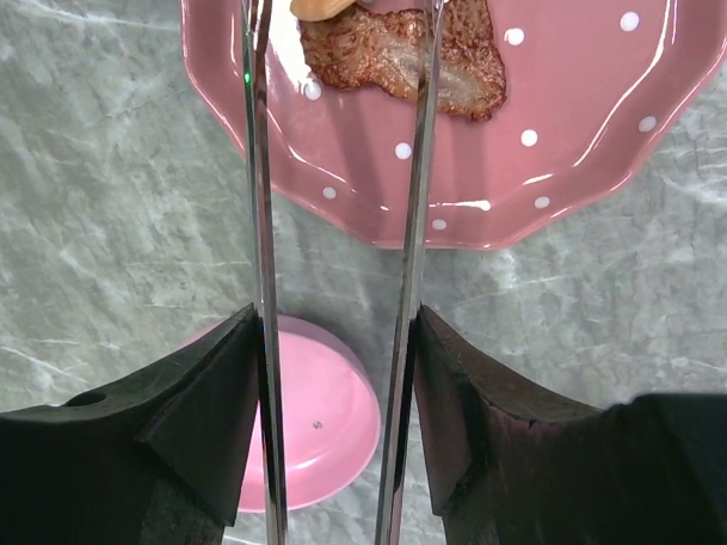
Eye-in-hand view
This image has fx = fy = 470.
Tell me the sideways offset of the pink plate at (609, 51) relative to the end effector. Laterally, the pink plate at (609, 51) lies away from the gripper tips by 10.0 cm to the right.
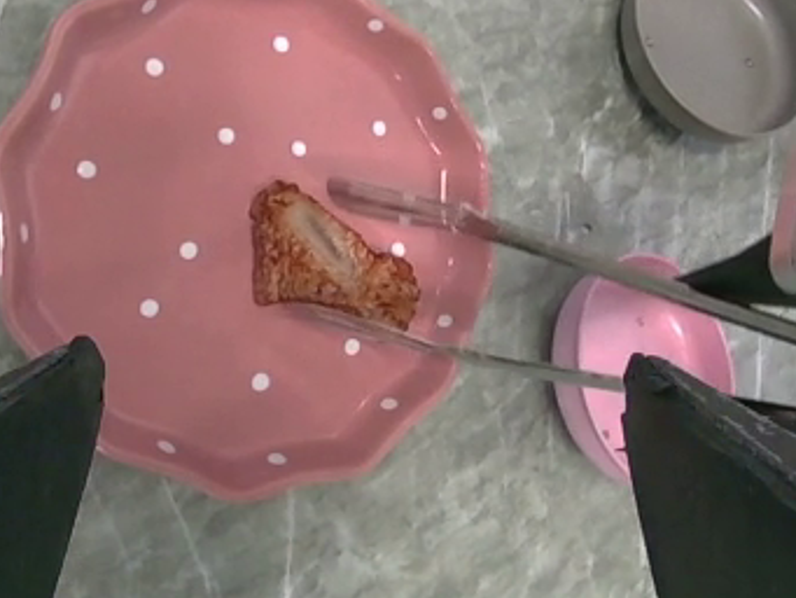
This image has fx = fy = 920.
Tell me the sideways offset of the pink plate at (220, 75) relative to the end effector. Laterally, the pink plate at (220, 75) lies away from the gripper tips by 6.1 cm to the left.
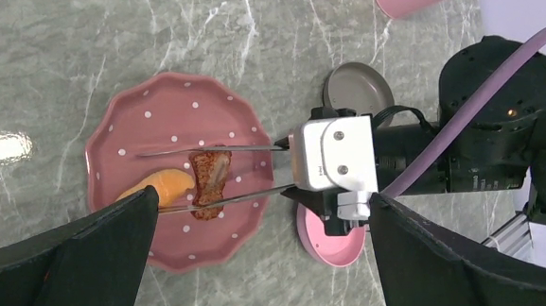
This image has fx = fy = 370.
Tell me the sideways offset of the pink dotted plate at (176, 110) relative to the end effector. Laterally, the pink dotted plate at (176, 110) lies away from the gripper tips by 9.9 cm to the left.
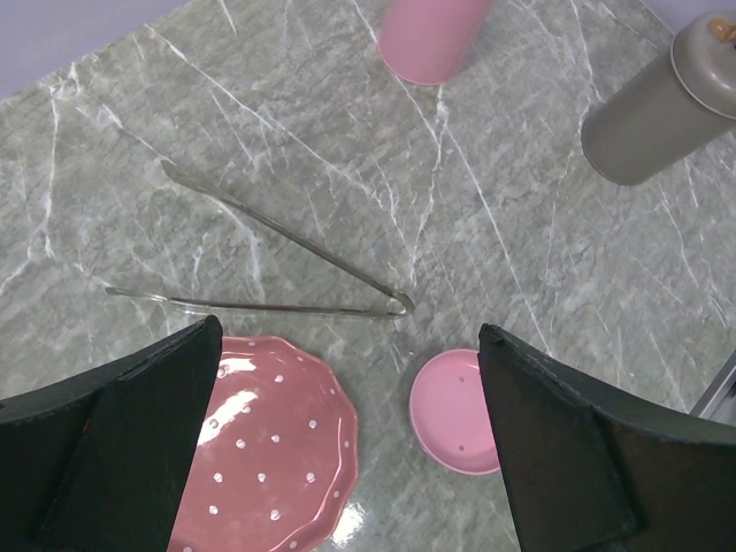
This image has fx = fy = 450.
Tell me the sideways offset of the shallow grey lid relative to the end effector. Laterally, the shallow grey lid lies away from the gripper tips by 30.0 cm to the right.
